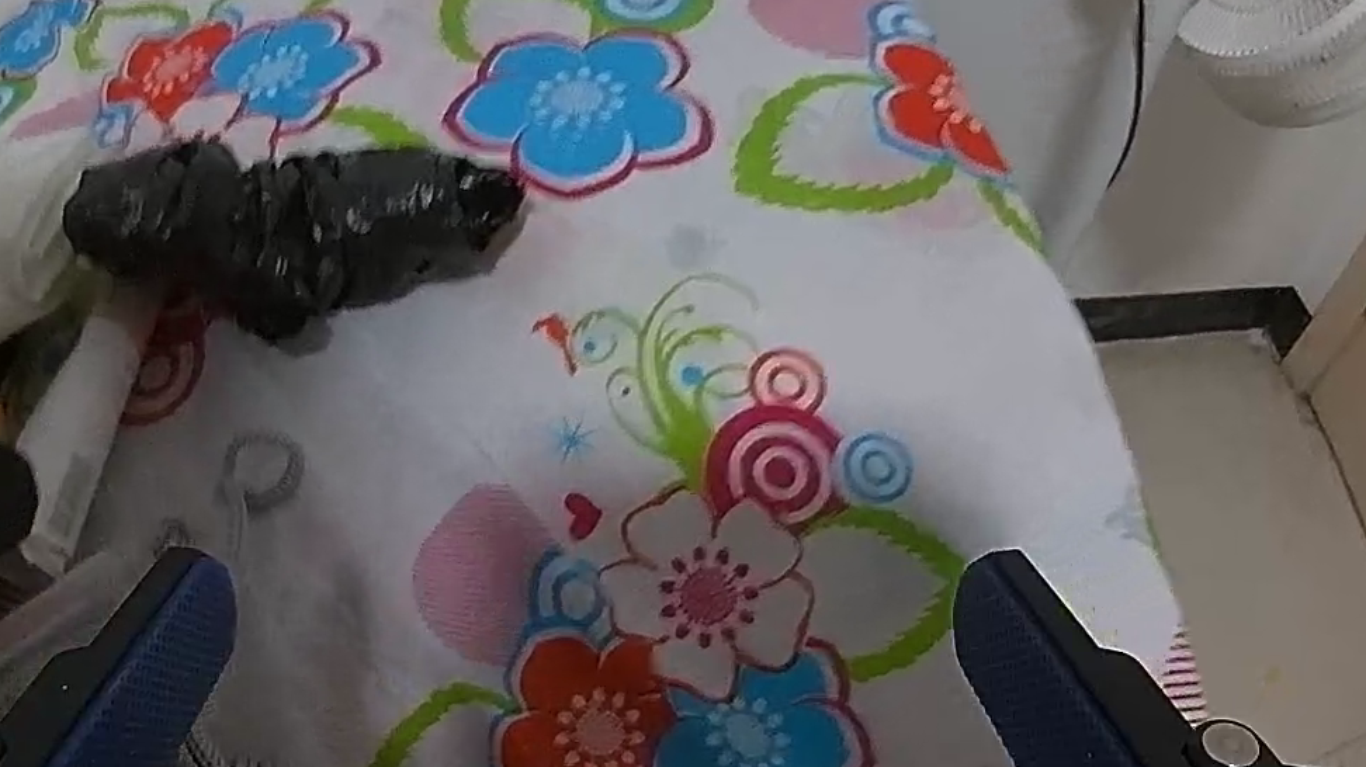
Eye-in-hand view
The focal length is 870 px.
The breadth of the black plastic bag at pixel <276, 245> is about 4.4 centimeters.
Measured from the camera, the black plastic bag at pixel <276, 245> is 19.7 centimeters away.
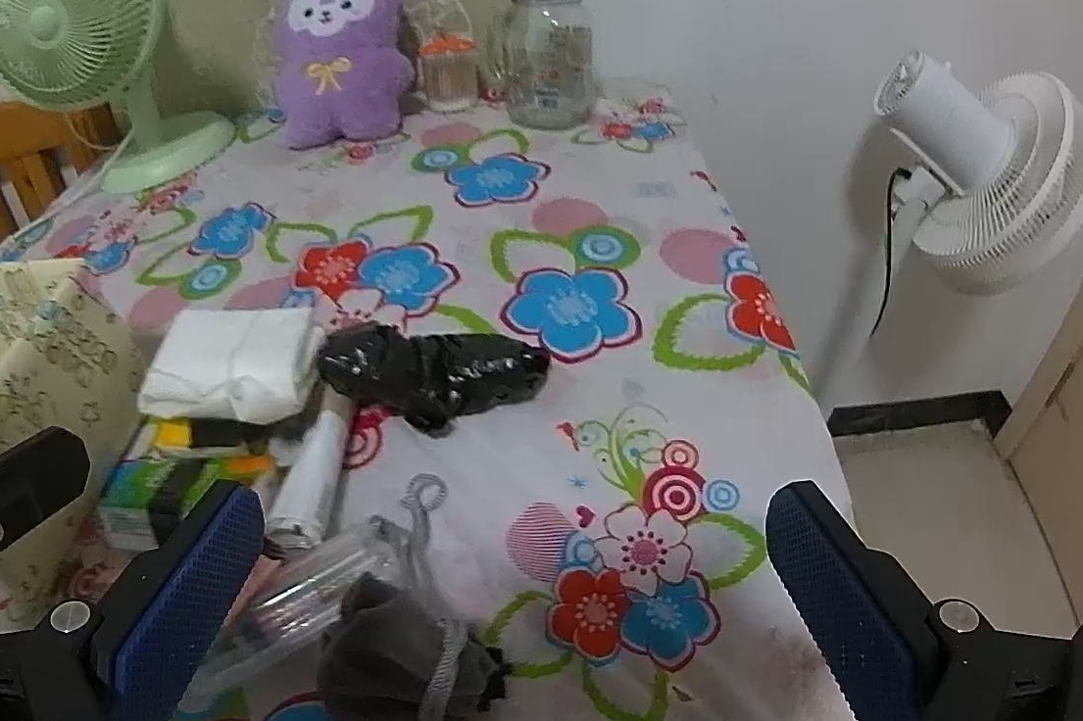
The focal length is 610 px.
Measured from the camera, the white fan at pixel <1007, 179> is 46.4 centimeters away.
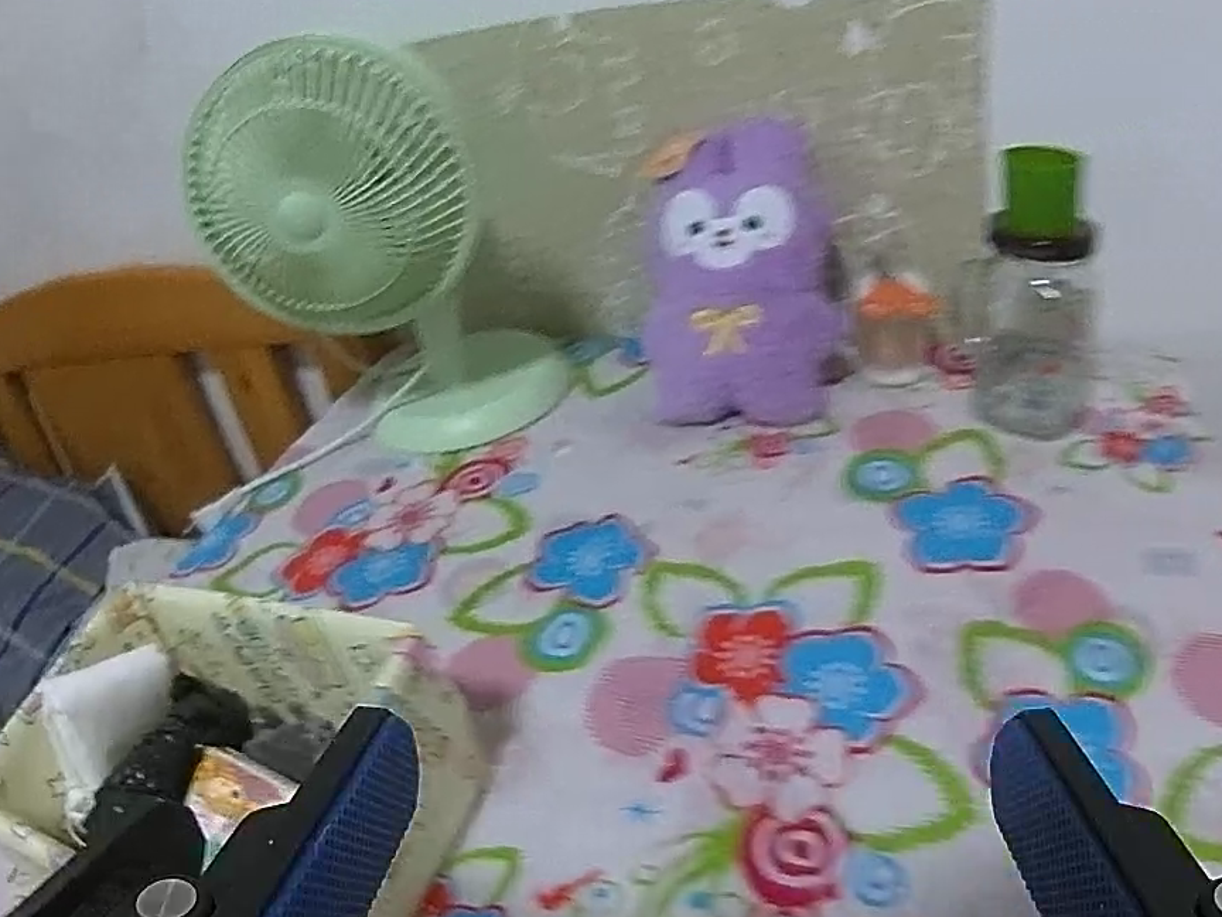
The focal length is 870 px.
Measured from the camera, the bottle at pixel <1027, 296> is 51.2 centimeters away.
